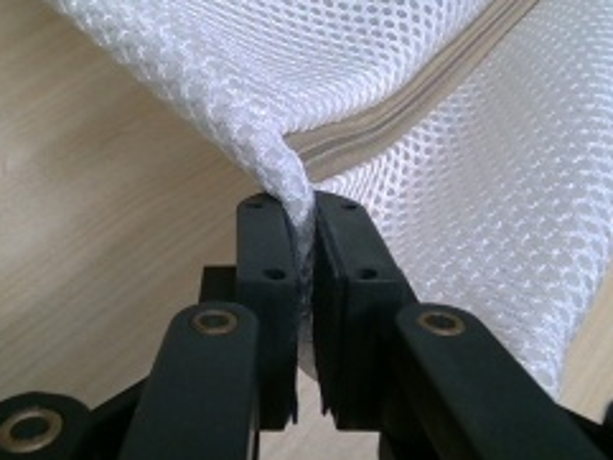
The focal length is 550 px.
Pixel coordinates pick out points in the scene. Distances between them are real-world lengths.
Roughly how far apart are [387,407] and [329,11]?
0.14 metres

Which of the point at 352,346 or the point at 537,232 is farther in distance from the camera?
the point at 537,232

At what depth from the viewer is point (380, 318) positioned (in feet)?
0.27

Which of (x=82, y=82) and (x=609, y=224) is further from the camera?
(x=82, y=82)

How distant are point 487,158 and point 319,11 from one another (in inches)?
2.79

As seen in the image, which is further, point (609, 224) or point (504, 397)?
point (609, 224)

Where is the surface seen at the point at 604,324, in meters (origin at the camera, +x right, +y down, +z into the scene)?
(0.115, 0.037, 0.223)

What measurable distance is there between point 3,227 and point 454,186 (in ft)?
0.42

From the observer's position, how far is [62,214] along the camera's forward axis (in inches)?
6.01

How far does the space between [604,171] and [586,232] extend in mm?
26

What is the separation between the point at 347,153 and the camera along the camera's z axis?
0.544 ft

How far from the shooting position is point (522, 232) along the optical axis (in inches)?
5.57

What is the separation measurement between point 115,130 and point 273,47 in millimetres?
56

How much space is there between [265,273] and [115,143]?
104 millimetres

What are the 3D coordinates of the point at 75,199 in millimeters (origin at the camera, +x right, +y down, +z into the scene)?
(-67, -9, 156)

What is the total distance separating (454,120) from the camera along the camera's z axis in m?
0.18

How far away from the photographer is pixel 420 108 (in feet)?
0.60

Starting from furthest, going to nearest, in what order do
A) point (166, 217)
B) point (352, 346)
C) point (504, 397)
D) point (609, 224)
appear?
point (166, 217), point (609, 224), point (352, 346), point (504, 397)

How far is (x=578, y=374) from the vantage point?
208 mm

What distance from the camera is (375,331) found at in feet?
0.27

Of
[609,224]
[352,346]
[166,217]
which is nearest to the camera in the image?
[352,346]

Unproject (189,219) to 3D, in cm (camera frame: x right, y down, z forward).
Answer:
(-3.6, -0.3, 16.8)

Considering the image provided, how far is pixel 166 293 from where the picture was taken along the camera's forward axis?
0.515 ft
